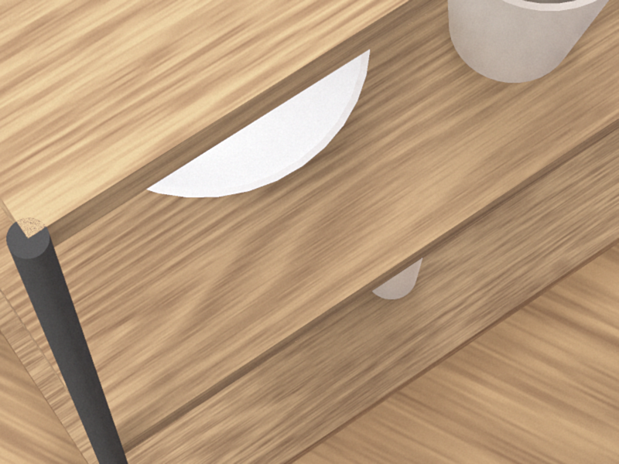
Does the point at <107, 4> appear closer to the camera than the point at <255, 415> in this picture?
Yes.
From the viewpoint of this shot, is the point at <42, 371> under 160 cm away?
Yes.
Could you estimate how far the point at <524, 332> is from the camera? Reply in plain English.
Around 107.5 cm.
